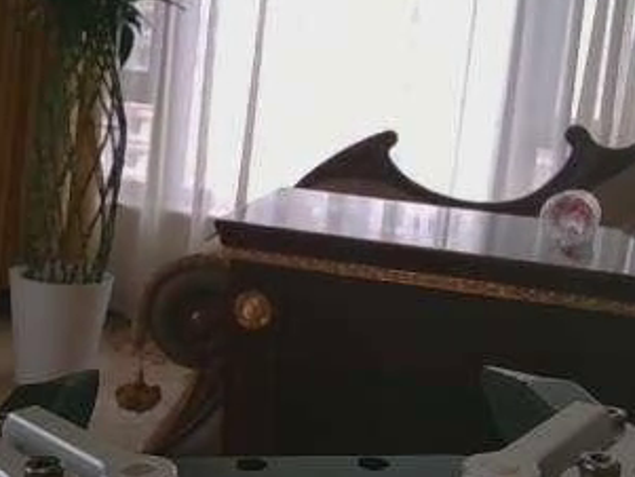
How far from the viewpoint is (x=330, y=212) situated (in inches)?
43.14

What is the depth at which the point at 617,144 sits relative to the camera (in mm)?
2988

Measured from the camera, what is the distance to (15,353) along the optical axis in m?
2.481

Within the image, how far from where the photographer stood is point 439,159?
304.5cm

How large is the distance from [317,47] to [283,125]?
0.311 m

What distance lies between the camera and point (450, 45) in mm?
2981

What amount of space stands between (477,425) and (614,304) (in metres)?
0.196

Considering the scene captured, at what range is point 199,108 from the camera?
311.8 cm

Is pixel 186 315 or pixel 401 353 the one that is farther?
pixel 186 315

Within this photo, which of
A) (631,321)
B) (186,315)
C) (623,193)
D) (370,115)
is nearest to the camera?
(631,321)

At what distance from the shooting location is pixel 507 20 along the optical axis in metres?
2.952

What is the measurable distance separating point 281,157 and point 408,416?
2.221m

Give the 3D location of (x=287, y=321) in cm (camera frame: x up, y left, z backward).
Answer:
(-9.2, 3.4, -94.2)

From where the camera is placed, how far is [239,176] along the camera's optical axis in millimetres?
3122

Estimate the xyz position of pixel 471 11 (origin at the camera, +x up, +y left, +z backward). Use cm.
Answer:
(80.9, -54.3, -296.0)

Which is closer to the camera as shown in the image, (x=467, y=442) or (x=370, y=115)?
(x=467, y=442)

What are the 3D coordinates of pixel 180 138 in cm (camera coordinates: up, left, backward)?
(38.9, 52.8, -315.3)

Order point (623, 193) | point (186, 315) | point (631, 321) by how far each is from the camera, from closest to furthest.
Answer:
1. point (631, 321)
2. point (186, 315)
3. point (623, 193)

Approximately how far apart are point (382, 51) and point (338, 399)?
2.233 m

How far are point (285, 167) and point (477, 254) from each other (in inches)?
88.24

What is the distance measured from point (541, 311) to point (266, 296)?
293 millimetres

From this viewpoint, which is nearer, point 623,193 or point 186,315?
point 186,315

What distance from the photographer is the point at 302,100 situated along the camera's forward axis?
3.058 m
